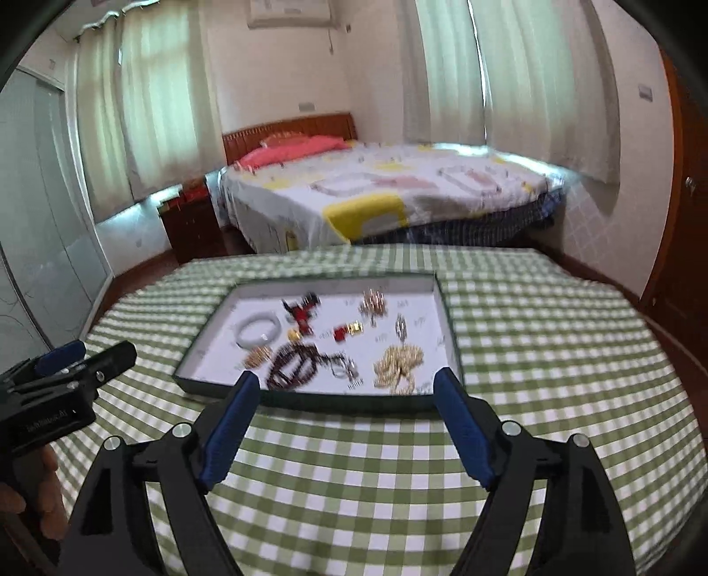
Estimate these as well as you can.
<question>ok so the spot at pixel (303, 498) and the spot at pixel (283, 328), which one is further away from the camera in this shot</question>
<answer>the spot at pixel (283, 328)</answer>
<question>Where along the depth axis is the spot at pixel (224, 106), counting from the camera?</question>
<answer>1.826 m</answer>
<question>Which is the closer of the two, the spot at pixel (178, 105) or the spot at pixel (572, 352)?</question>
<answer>the spot at pixel (572, 352)</answer>
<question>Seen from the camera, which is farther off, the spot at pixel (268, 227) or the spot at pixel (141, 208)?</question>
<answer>the spot at pixel (141, 208)</answer>
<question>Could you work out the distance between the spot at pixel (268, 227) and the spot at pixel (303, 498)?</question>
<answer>0.944 m</answer>
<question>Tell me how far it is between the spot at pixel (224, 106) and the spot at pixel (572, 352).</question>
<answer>2.833 m</answer>
